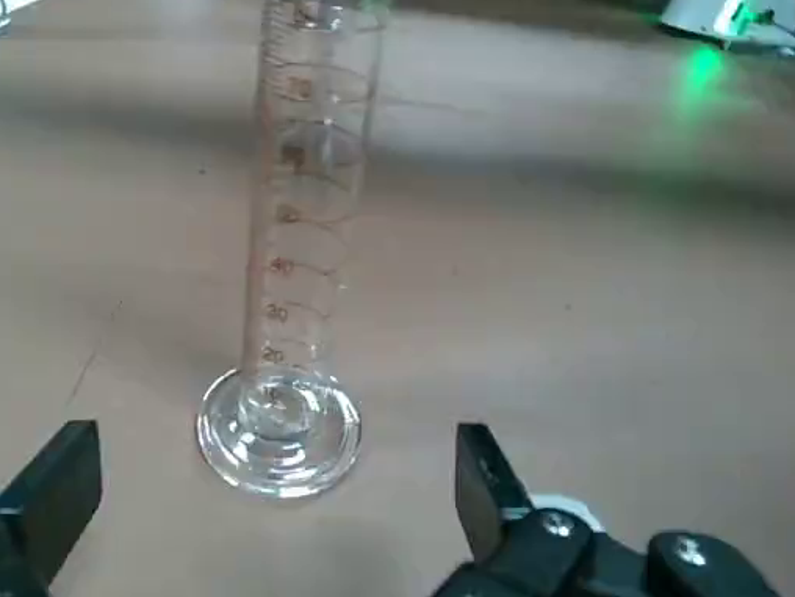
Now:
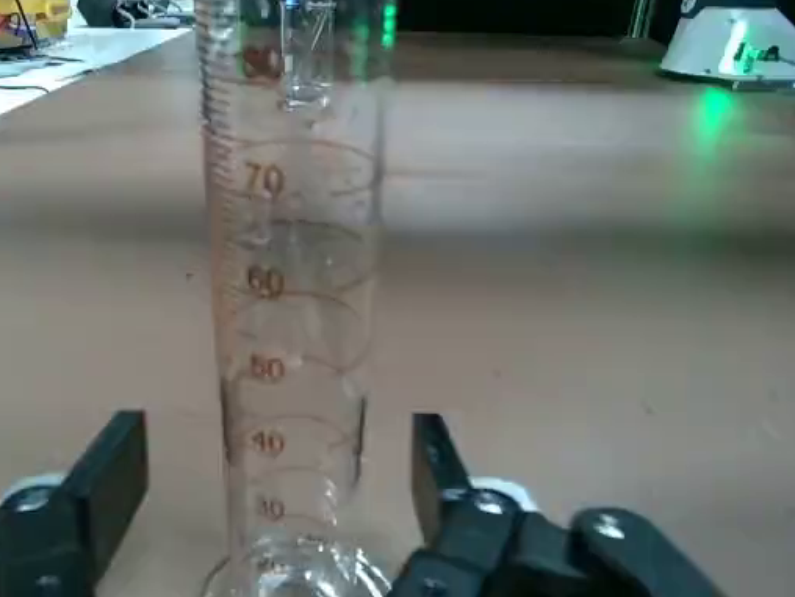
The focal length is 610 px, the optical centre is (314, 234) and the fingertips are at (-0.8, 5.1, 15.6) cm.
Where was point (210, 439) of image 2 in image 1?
[221, 296]
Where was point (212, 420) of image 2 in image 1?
[231, 283]
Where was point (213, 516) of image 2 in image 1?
[226, 347]
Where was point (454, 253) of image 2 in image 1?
[437, 171]
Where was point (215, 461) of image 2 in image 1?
[234, 312]
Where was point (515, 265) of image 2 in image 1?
[490, 189]
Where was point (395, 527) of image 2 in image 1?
[355, 381]
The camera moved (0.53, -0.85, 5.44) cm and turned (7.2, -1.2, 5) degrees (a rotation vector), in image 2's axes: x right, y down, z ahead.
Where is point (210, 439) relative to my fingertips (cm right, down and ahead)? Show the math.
Match in image 1: (221, 296)
Lens distortion: small
With the camera's turn undone = (221, 296) rotated by (-7.2, 1.2, -5) degrees = (241, 382)
Shift in y = 382 - 439 = -57 px
Pixels from centre = 382 - 234 = 148 px
Depth = (focal length × move down - pixels from centre × move ahead) / shift = (610 × (-0.85) - 148 × 5.44) / (-57) = (-518.5 - 805.12) / (-57) = -1323.62 / (-57) = 23.2 cm
Right of the camera = (x - centre x) × depth / focal length = (210 - 314) × 23.2 / 610 = -4.0 cm
Down from the camera = (y - centre y) × depth / focal length = (439 - 234) × 23.2 / 610 = 7.8 cm
Offset = (right, down, depth) - fingertips = (-4.0, 7.8, 23.2) - (-0.8, 5.1, 15.6) = (-3.2, 2.7, 7.6) cm
If I closed now, would that point be between the fingertips? no
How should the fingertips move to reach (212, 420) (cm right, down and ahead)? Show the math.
Match in image 1: (231, 283)
Lens distortion: small
With the camera's turn undone = (231, 283) rotated by (-7.2, 1.2, -5) degrees = (251, 368)
Shift in y = 368 - 420 = -52 px
Pixels from centre = 368 - 234 = 134 px
Depth = (focal length × move down - pixels from centre × move ahead) / shift = (610 × (-0.85) - 134 × 5.44) / (-52) = (-518.5 - 728.96) / (-52) = -1247.46 / (-52) = 24.0 cm
Right of the camera = (x - centre x) × depth / focal length = (212 - 314) × 24.0 / 610 = -4.0 cm
Down from the camera = (y - centre y) × depth / focal length = (420 - 234) × 24.0 / 610 = 7.3 cm
Offset = (right, down, depth) - fingertips = (-4.0, 7.3, 24.0) - (-0.8, 5.1, 15.6) = (-3.2, 2.2, 8.4) cm
If I closed now, would that point be between the fingertips? no
